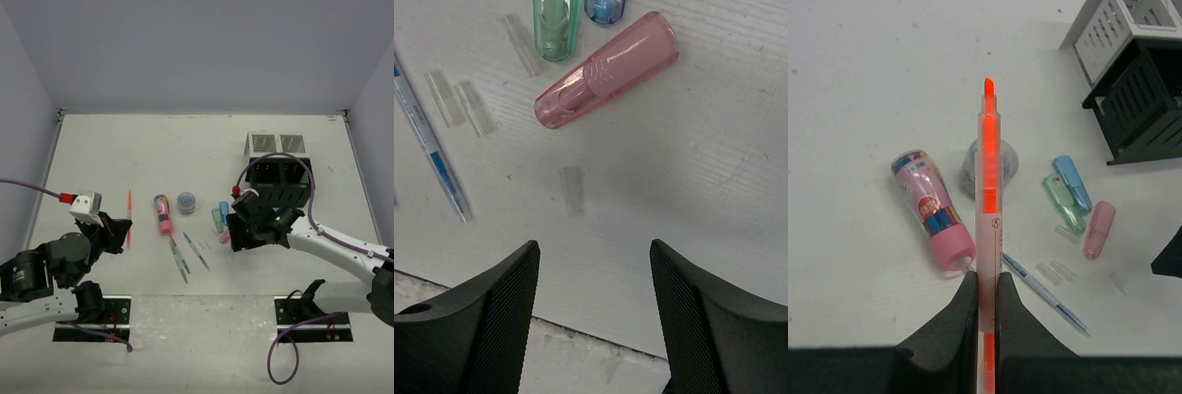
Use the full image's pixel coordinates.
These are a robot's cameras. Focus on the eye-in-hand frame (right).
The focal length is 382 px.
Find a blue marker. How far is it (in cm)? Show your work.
Pixel: (1073, 184)
Edges: (1059, 156), (1087, 212)
Span in pixels = √((1087 − 1059)² + (212 − 156)²) = 63 px
Actual span ≈ 8.5 cm
Depth = focal length × actual span ÷ span in pixels = 382 × 8.5 ÷ 63 = 51.5 cm
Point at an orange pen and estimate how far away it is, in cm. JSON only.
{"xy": [988, 195], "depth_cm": 13.4}
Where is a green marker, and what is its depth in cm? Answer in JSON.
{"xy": [1061, 200], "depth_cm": 48.4}
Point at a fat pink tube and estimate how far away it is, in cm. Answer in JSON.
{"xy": [932, 209], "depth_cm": 39.2}
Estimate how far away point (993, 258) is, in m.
0.14
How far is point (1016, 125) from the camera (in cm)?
52.1
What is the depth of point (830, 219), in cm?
39.0
